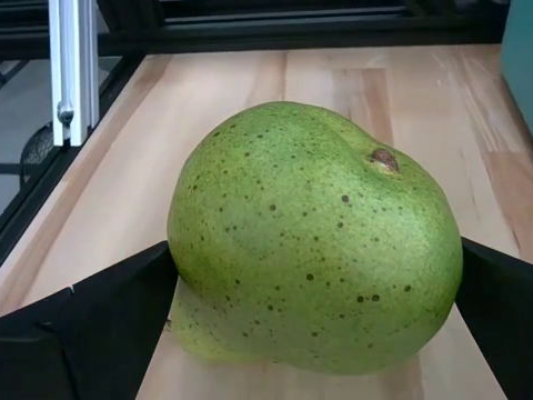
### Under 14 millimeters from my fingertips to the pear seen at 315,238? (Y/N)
N.

